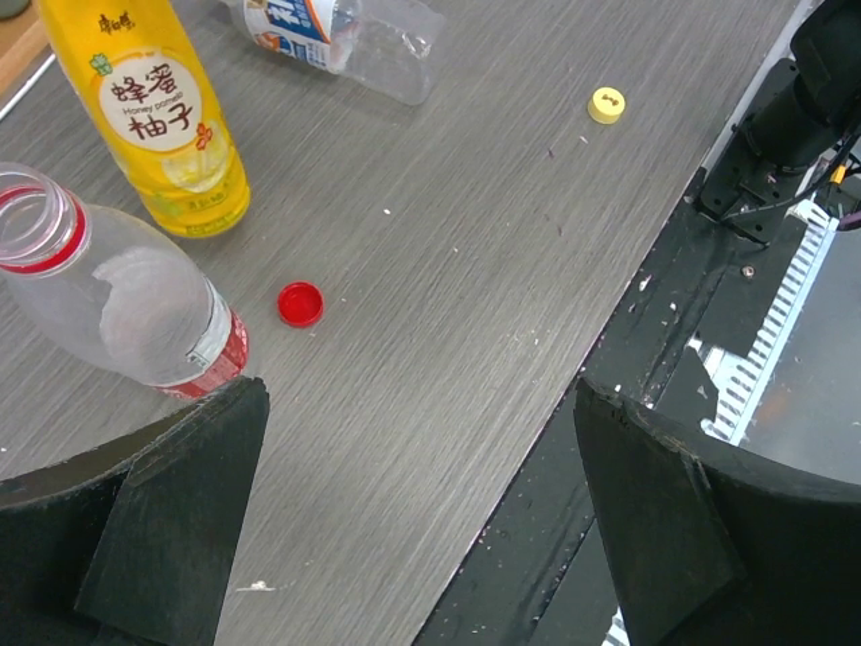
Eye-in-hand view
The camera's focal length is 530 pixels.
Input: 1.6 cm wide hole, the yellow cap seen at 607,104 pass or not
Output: No.
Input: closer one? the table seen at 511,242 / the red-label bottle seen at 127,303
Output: red-label bottle
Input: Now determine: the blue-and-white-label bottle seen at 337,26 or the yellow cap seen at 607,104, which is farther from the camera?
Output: yellow cap
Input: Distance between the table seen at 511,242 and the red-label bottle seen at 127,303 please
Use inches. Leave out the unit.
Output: 11.4
